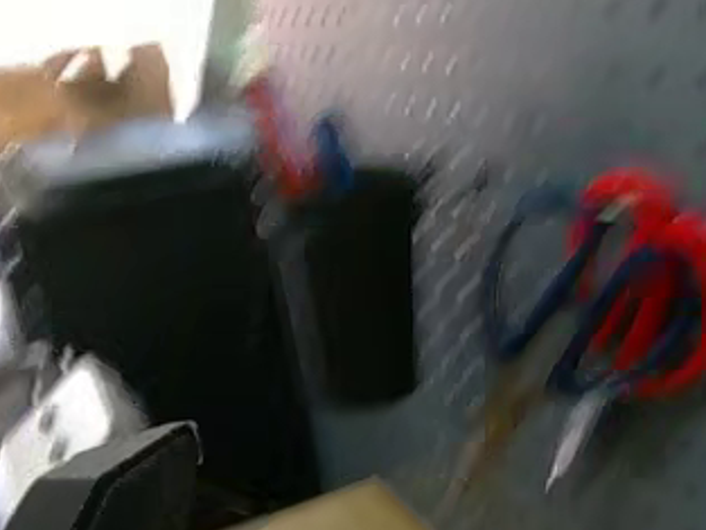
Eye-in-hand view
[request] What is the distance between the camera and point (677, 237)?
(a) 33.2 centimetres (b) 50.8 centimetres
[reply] (a) 33.2 centimetres
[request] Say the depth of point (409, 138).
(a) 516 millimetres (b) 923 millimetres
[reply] (a) 516 millimetres
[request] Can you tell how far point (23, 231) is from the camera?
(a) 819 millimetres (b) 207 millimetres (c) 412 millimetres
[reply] (a) 819 millimetres
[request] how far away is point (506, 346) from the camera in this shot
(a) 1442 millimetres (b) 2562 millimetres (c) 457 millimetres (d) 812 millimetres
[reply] (c) 457 millimetres
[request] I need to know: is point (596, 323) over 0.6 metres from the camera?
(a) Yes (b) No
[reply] (b) No
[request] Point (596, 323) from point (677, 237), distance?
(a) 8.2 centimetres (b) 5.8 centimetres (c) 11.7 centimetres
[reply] (b) 5.8 centimetres
